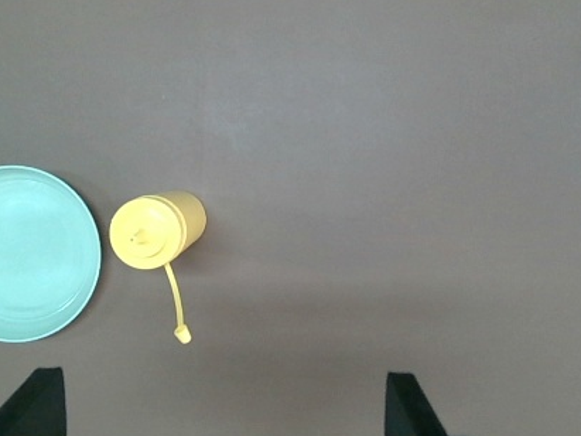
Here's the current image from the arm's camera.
1. What depth would a depth sensor at the camera report for the mint-green plate at pixel (13,252)? (in inches)
approx. 24.2 inches
2. Guess how far pixel (96,115) is from the lens. (in inches)
approx. 24.2 inches
3. In this picture, how far from the camera is the yellow squeeze bottle at pixel (157,231)? (in inches)
approx. 18.0 inches
4. camera to pixel (291,310) distance pls
(in inches)
approx. 25.0 inches
